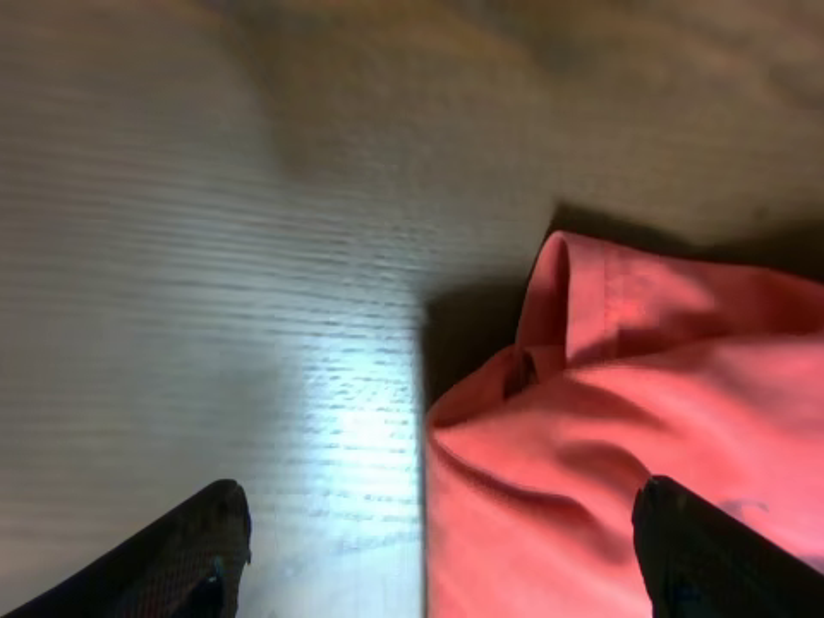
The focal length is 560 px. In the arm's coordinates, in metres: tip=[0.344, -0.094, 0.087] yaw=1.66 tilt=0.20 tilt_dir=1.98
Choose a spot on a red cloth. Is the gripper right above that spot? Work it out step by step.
Red cloth: at (780, 388)
Where the gripper would land: (383, 298)
Gap right in the picture ≈ 0.112 m
Gap up in the picture ≈ -0.016 m
Picture right, in the arm's axes = (cos(yaw), sin(yaw)) = (cos(1.66), sin(1.66)) = (-0.089, 0.996)
Picture up, in the arm's axes = (-sin(yaw), cos(yaw)) = (-0.996, -0.089)
Move = gap right · picture right + gap up · picture up = 0.112 · (-0.089, 0.996) + (-0.016) · (-0.996, -0.089) = (0.006, 0.113) m
Goal = tip + move = (0.344, -0.094) + (0.006, 0.113) = (0.350, 0.019) m
Length of the move = √(0.006² + 0.113²) = 0.113 m
Lined up (within 0.02 m)? 0.113 ≥ 0.02, so no
